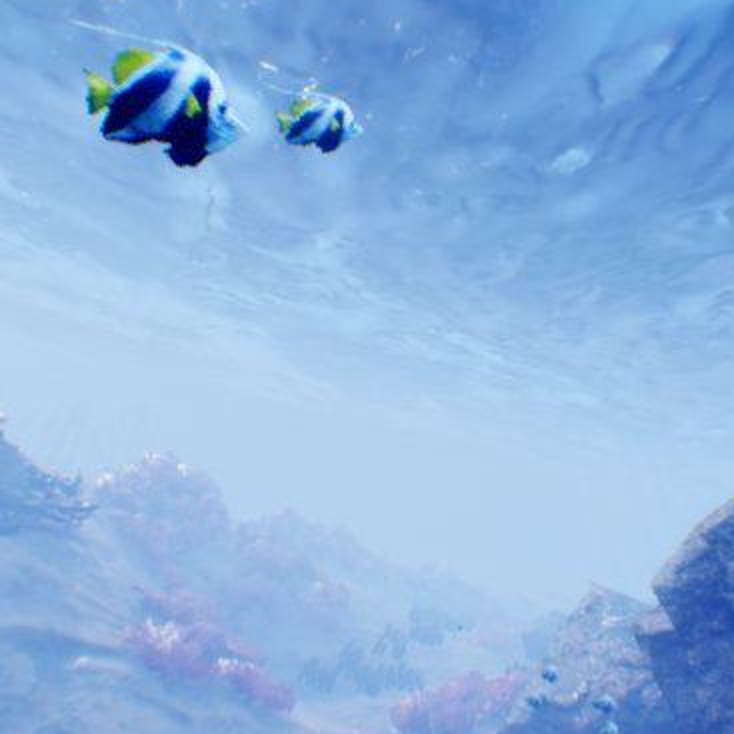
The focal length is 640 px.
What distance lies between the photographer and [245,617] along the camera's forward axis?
20688mm

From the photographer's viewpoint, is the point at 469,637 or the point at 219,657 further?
the point at 469,637

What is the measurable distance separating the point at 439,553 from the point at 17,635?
64080 mm

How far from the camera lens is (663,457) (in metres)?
54.9

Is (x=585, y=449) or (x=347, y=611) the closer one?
(x=347, y=611)

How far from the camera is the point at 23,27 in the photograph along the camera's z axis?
14553mm

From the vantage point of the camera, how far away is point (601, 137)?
13.2 metres

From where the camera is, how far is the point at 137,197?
22.8 metres

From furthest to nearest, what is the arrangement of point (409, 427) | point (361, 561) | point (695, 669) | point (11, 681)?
1. point (409, 427)
2. point (361, 561)
3. point (11, 681)
4. point (695, 669)

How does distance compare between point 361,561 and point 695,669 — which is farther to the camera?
point 361,561

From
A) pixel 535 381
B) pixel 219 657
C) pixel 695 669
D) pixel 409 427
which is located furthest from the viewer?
pixel 409 427

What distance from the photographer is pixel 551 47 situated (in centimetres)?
1103

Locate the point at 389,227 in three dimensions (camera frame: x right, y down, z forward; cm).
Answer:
(82, -455, 2037)

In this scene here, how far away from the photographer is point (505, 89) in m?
12.5

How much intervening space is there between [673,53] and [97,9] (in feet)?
37.0

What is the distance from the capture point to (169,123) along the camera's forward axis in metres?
2.55

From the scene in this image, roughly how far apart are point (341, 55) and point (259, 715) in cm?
1305

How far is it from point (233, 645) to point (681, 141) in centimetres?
1504

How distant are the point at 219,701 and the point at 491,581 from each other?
41.0 metres

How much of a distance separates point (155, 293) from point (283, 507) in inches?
546

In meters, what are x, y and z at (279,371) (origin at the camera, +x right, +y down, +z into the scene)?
(-6.76, 0.14, 52.85)

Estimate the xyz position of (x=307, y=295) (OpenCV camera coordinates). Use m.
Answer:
(-2.59, -3.43, 29.94)

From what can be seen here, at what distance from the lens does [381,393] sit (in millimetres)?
52942
